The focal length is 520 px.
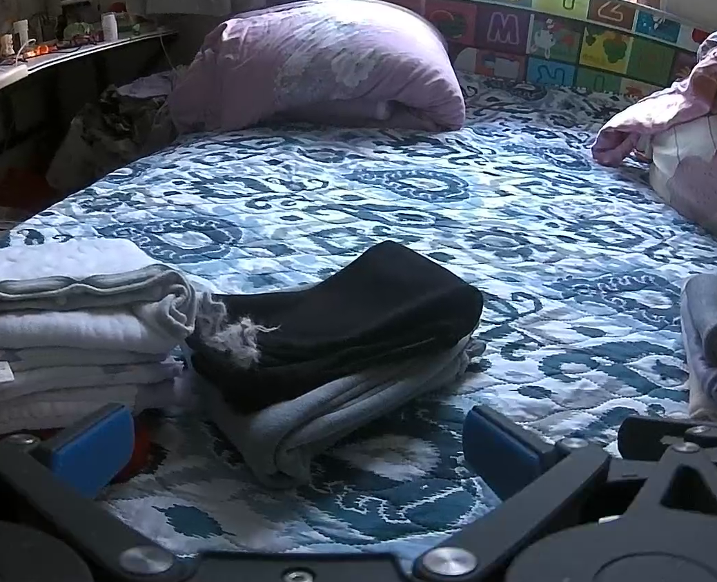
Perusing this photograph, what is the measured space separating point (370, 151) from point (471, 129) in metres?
0.301

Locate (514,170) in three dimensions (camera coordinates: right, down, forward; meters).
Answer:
(0.311, -0.235, 0.963)

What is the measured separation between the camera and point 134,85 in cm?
139.3

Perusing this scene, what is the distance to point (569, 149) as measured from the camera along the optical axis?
1.144 meters

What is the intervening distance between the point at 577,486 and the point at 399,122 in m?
1.112

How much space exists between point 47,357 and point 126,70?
166.9 cm

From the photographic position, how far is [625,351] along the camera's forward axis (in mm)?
491

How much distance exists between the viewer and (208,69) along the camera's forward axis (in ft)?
3.690

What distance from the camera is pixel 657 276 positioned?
64.4cm

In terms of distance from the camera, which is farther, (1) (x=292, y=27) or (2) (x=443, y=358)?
(1) (x=292, y=27)

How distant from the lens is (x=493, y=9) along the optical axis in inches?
54.86

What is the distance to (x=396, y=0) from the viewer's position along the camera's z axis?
4.676ft

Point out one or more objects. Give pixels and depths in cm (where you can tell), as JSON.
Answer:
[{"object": "purple pillow", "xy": [316, 67], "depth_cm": 103.7}, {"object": "blue patterned quilt", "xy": [365, 206], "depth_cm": 77.3}, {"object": "alphabet mat", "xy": [537, 19], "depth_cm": 138.4}, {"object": "folded black garment", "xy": [352, 316], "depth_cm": 41.0}, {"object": "cluttered desk", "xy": [19, 61]}]

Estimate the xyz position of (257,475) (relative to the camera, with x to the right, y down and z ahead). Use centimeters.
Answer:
(-6.7, 12.8, 33.3)

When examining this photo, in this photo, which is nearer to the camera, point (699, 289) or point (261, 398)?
point (261, 398)

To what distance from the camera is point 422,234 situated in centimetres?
69.9

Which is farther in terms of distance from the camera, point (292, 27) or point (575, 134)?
point (575, 134)

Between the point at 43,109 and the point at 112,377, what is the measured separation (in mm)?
1875
